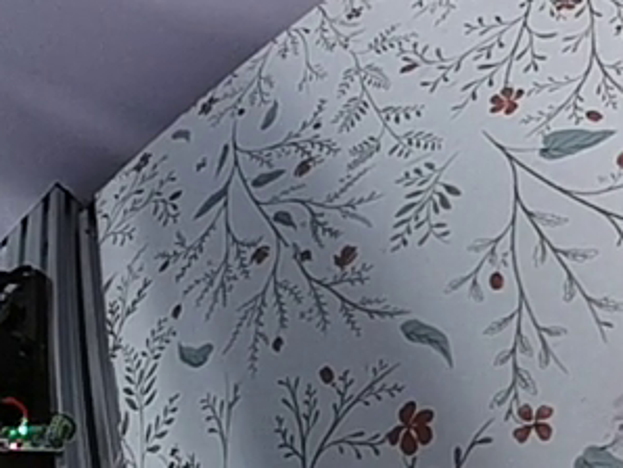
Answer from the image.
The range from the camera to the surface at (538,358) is 23 centimetres.
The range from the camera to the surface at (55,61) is 55 centimetres.
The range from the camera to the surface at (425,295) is 28 centimetres.
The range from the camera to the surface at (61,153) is 60 centimetres.
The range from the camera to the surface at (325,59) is 45 centimetres.
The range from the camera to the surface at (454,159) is 32 centimetres.
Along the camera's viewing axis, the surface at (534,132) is 30 centimetres out.
